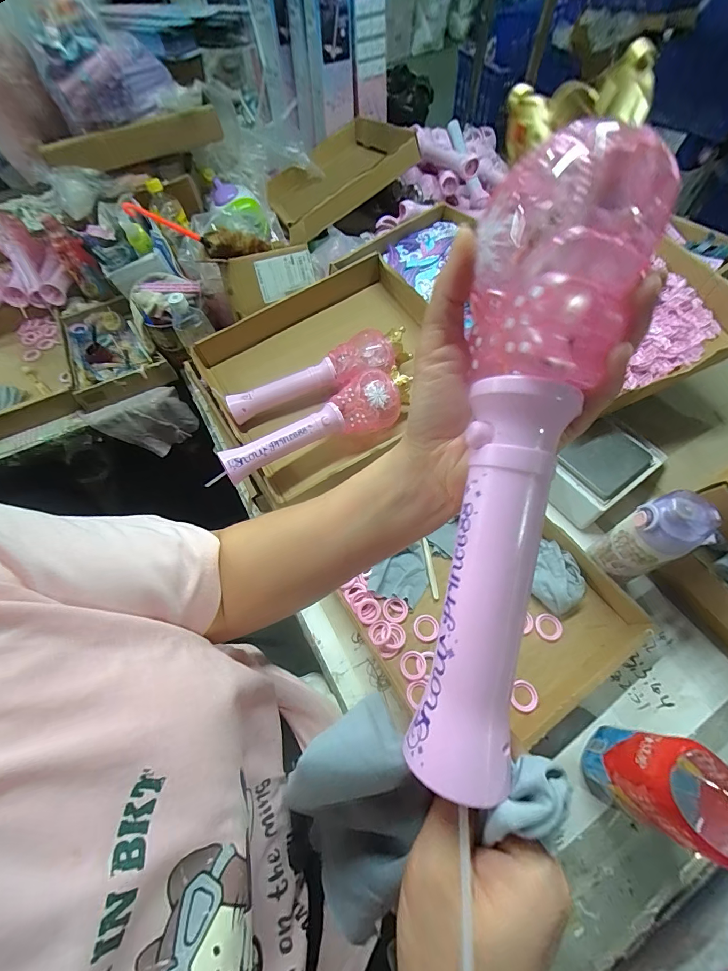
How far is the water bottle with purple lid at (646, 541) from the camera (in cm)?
50.0
